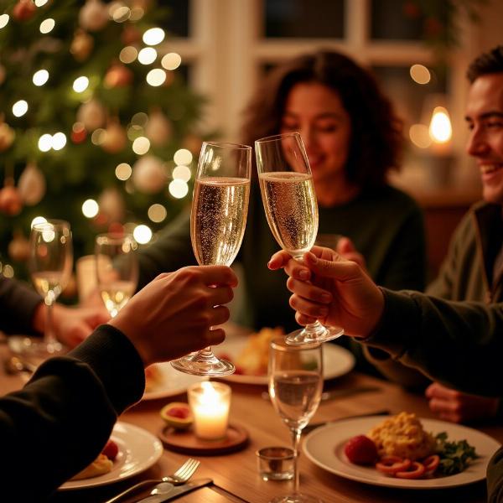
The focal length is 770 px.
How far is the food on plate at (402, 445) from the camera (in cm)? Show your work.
Edge pixels: (343, 449), (478, 457)
True size ≈ 21.8 cm
Size in the image = √((478 − 343)² + (457 − 449)²) = 135 px
Distance = focal length × true size ÷ size in the image = 770 × 21.8 ÷ 135 = 124.3 cm
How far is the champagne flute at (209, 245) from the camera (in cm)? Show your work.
Edge pixels: (224, 142), (200, 376)
True size ≈ 31.8 cm
Size in the image = √((224 − 200)² + (376 − 142)²) = 235 px
Distance = focal length × true size ÷ size in the image = 770 × 31.8 ÷ 235 = 104.2 cm
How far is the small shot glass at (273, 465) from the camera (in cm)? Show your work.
Edge pixels: (257, 463), (293, 463)
True size ≈ 5.6 cm
Size in the image = 293 − 257 = 36 px
Distance = focal length × true size ÷ size in the image = 770 × 5.6 ÷ 36 = 119.8 cm
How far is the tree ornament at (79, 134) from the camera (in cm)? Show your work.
Edge pixels: (78, 122), (78, 143)
True size ≈ 8.3 cm
Size in the image = 143 − 122 = 21 px
Distance = focal length × true size ÷ size in the image = 770 × 8.3 ÷ 21 = 304.3 cm
